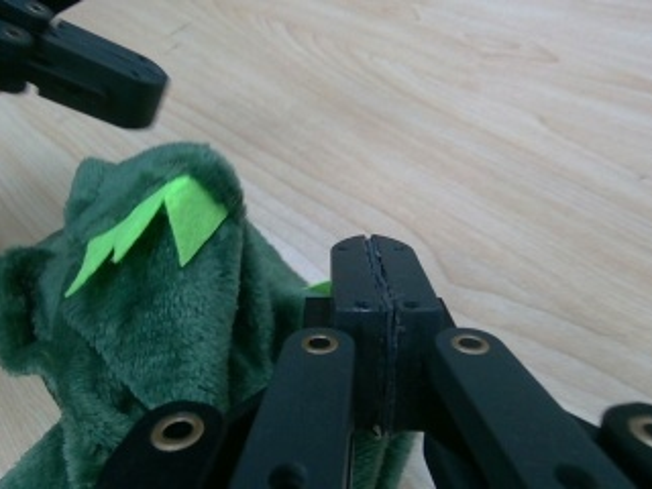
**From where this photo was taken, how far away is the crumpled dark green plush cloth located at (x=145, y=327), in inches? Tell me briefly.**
3.6 inches or so.

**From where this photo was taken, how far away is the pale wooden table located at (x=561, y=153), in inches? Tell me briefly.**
8.4 inches or so.

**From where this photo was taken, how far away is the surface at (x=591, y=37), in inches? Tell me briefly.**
10.2 inches or so.

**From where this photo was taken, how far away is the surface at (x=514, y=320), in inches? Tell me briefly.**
6.8 inches or so.

